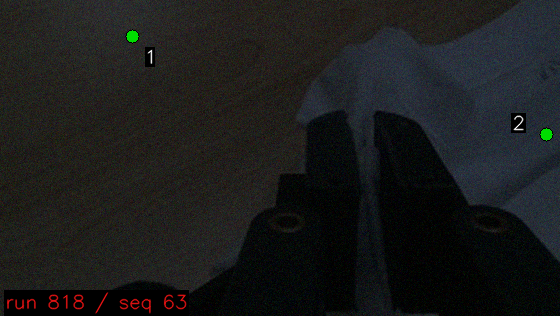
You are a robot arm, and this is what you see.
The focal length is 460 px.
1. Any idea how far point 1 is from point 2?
149mm
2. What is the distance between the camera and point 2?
141mm
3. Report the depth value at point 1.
170mm
